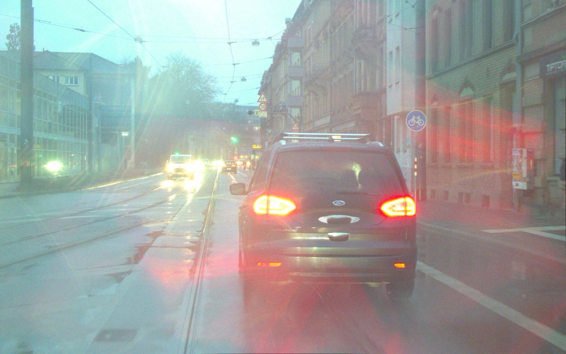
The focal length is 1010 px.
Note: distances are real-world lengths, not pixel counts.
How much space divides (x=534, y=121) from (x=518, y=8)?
363cm

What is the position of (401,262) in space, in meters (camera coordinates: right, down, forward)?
(1.16, 0.85, 9.71)

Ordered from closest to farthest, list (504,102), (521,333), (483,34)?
1. (521,333)
2. (504,102)
3. (483,34)

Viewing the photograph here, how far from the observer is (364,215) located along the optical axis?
9.61m

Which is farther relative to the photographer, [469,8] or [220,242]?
[469,8]

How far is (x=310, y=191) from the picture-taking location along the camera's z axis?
31.5ft

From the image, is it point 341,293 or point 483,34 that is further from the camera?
point 483,34

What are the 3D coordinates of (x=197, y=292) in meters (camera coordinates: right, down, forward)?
(-0.79, 1.12, 9.57)

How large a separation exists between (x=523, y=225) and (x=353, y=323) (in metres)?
13.3

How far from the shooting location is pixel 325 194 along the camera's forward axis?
9.61 m

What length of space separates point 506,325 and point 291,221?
224 centimetres

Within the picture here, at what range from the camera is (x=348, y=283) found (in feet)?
31.5

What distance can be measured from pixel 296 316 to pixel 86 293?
3032 mm

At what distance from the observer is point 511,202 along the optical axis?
92.5 feet

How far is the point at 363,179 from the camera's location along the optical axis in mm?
9635

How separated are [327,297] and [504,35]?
68.3 feet

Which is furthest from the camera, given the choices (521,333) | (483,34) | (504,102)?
(483,34)

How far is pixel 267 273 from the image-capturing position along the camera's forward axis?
963cm

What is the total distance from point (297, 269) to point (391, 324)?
3.39ft

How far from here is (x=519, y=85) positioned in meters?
27.8

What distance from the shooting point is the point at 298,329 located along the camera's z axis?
954cm

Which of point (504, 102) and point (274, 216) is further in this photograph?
point (504, 102)

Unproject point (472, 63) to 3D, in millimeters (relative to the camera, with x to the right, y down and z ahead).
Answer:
(6084, -3468, 32185)
